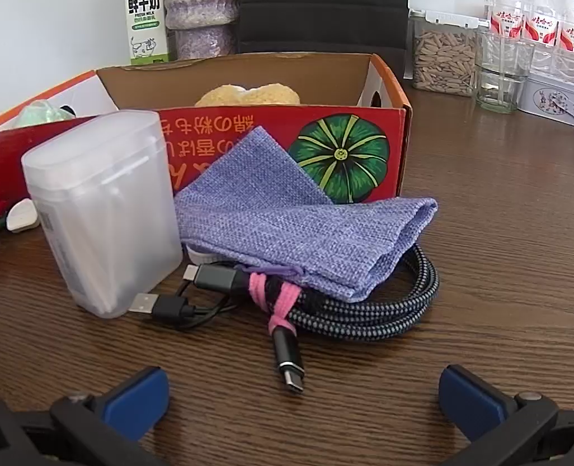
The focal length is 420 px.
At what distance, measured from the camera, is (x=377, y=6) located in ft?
1.72

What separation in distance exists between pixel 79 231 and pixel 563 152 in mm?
465

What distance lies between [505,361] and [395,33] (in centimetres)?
51.6

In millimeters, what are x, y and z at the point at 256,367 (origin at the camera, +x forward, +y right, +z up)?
(161, -13, -54)

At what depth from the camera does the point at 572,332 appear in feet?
0.55

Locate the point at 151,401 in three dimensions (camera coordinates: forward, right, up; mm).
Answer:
(113, -41, -49)

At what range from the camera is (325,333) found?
163 mm

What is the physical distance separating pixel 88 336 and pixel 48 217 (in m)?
0.06

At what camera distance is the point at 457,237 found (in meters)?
0.24

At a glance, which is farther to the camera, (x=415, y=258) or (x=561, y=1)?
(x=561, y=1)

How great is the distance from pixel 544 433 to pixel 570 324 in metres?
0.14

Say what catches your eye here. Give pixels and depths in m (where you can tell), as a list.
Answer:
- coiled cable [360, 309]
- purple bag [298, 226]: 0.193 m

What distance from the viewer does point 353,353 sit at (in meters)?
0.17

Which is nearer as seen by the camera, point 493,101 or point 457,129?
point 457,129

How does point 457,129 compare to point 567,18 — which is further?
point 567,18

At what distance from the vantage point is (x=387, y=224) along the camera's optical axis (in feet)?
0.60

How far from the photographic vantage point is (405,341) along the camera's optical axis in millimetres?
171

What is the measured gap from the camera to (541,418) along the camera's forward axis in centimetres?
6.8
